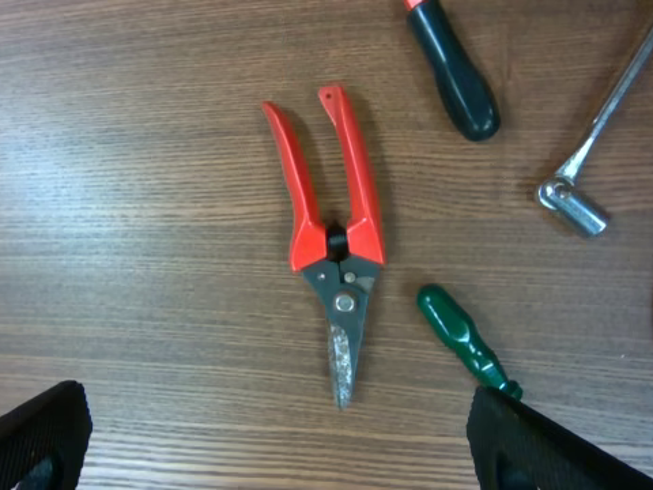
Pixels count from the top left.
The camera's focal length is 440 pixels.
the green screwdriver at pixel <449, 319> horizontal side vs hand ... right
axial distance tip to the green screwdriver at pixel <449, 319> (mm) ... 115
